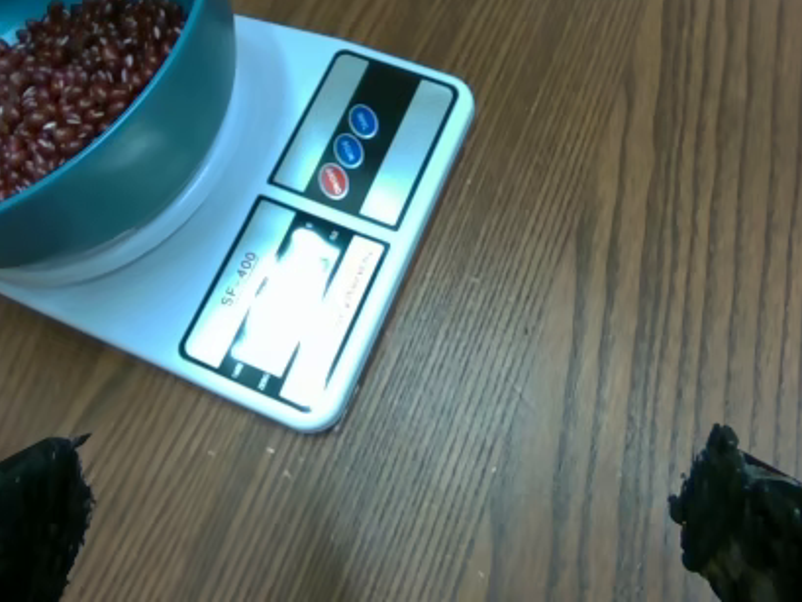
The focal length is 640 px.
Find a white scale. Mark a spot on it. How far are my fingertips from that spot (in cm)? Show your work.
Where the fingertips would meet: pixel (392, 476), depth ≈ 9.5 cm
White scale: pixel (242, 291), depth ≈ 23.6 cm
Forward = object depth - fingertip depth = 23.6 - 9.5 = 14.1 cm
Right of the fingertips ≈ -5.7 cm
Down from the fingertips ≈ -1.9 cm
Total distance = √(forward² + right² + down²) = √(14.1² + (-5.7)² + (-1.9)²) = 15.3 cm
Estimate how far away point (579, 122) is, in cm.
26.1
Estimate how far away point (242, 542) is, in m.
0.220
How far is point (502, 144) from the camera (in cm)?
26.4
